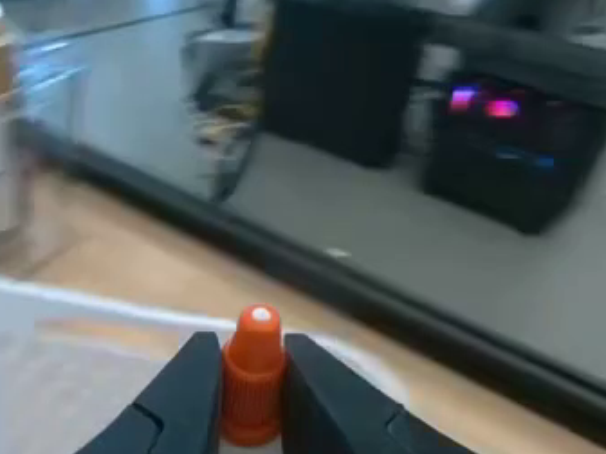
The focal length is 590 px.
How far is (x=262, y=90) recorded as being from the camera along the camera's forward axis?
91.90 inches

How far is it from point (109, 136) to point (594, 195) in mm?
1947

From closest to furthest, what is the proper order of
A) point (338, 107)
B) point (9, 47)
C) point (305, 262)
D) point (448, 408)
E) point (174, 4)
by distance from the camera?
point (9, 47) < point (448, 408) < point (305, 262) < point (338, 107) < point (174, 4)

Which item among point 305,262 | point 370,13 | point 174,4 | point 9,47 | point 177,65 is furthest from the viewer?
point 174,4

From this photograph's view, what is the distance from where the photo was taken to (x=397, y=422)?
0.07m

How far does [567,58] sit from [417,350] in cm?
207.9

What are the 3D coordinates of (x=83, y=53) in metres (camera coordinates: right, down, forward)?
(-1.139, -0.908, 2.943)

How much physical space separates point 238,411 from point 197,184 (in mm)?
1976

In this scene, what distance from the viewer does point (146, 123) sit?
93.44 inches

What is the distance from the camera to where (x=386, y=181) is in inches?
93.01

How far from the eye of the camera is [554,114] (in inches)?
82.47

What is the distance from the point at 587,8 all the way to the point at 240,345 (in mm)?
2639

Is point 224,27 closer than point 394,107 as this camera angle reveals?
No

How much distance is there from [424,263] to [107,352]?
71.71 inches

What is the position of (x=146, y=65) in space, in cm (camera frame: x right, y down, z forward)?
(-79.5, -81.9, 292.3)

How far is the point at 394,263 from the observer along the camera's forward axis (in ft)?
6.25

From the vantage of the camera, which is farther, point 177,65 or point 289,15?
point 177,65

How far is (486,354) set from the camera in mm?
291

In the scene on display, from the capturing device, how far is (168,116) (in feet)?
8.05

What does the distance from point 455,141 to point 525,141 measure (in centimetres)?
22.8

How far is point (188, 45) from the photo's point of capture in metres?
3.04

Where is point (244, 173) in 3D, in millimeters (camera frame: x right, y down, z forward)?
(-228, -200, 2223)
